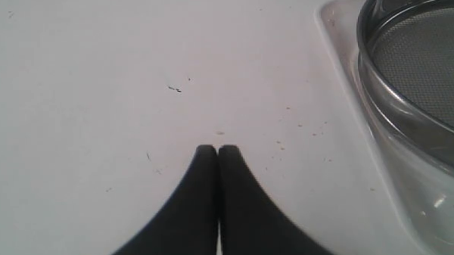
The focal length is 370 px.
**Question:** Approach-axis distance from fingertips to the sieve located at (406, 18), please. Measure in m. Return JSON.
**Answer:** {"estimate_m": 0.230}

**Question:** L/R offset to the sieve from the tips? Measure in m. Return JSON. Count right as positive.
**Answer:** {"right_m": 0.172}

